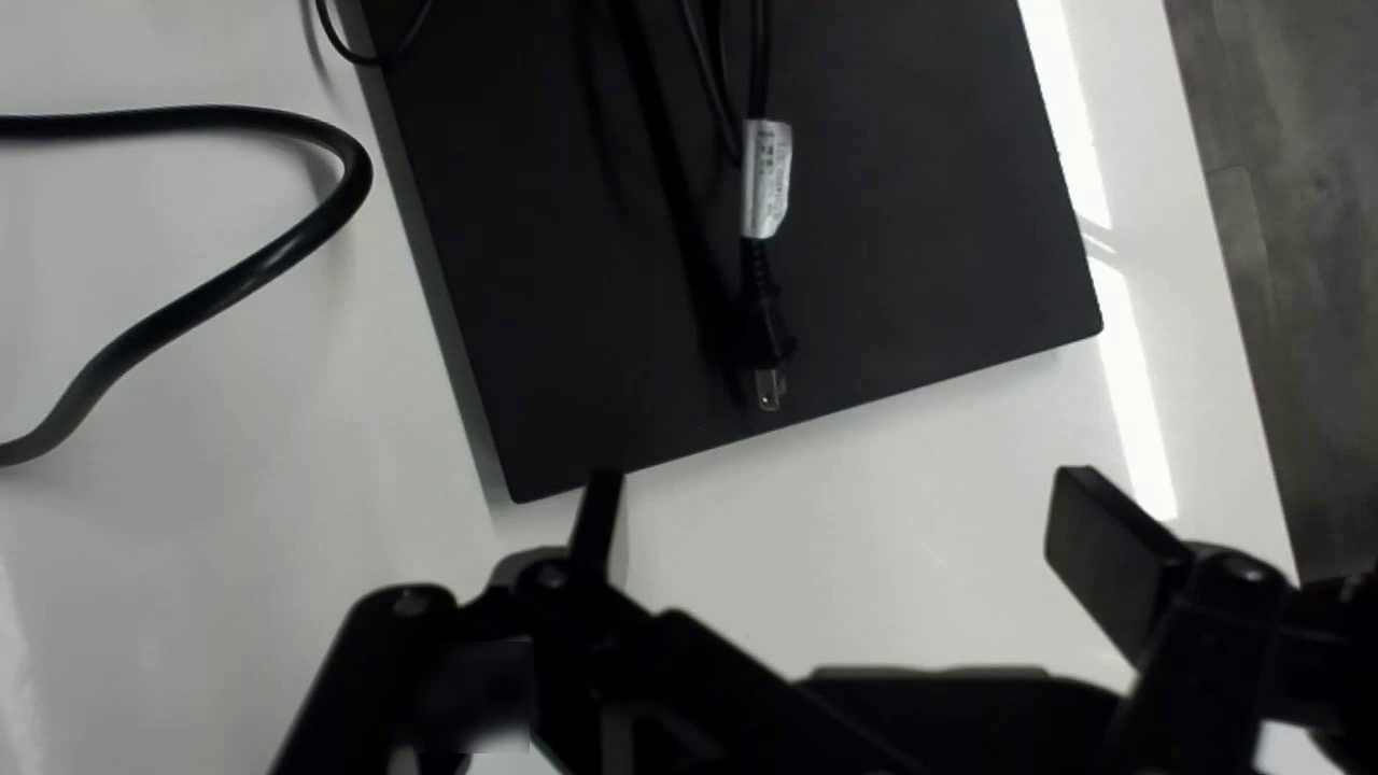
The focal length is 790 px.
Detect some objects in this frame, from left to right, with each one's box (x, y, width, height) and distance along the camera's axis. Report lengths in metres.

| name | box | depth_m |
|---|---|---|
| thick black cable | [0, 105, 372, 362] | 0.206 |
| black flat rectangular panel | [384, 0, 716, 502] | 0.287 |
| thick black cable | [679, 0, 63, 166] | 0.277 |
| black power plug cord | [679, 0, 118, 411] | 0.262 |
| thick black cable | [746, 0, 27, 119] | 0.232 |

